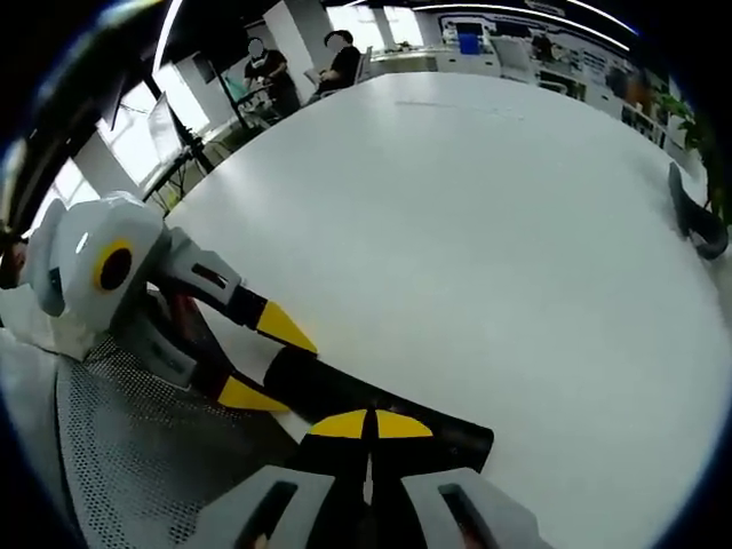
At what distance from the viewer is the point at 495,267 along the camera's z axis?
0.168 metres

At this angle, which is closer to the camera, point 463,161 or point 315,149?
point 463,161

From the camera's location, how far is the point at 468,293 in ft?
0.536

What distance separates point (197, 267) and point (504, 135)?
0.421 m

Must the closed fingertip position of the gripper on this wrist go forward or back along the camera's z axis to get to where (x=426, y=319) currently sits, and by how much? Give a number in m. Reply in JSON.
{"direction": "forward", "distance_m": 0.035}

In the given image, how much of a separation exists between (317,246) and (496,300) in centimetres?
16.8

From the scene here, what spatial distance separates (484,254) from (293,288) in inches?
6.53

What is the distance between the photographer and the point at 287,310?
198 mm

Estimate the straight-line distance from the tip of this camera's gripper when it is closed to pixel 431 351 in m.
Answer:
0.042

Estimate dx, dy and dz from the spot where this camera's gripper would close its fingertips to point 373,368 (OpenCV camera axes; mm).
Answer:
(-7, -6, 26)

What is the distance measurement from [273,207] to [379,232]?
0.173 metres

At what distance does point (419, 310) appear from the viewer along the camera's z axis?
6.58 inches

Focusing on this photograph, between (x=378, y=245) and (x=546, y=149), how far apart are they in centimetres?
30.8

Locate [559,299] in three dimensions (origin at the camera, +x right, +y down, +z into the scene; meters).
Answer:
(0.144, 0.004, 0.138)

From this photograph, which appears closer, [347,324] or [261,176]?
[347,324]

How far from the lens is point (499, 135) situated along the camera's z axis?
0.891 ft

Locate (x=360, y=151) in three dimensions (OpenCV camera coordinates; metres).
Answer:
(-0.010, -0.217, 0.321)

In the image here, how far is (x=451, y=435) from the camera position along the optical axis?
0.323ft

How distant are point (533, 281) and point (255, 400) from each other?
8.50 inches

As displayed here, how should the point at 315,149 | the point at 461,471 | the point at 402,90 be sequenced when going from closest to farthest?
1. the point at 461,471
2. the point at 315,149
3. the point at 402,90

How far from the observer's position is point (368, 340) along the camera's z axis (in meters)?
0.166

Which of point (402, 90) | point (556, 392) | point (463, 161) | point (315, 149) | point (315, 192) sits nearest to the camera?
point (556, 392)

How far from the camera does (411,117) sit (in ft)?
1.207

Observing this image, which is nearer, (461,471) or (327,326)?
(461,471)

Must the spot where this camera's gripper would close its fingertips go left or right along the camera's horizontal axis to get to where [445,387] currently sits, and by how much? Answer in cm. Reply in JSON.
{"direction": "right", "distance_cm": 3.7}

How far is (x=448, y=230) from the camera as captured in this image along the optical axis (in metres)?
0.198

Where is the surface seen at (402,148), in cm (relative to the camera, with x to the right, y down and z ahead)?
(5.0, -21.0, 29.9)
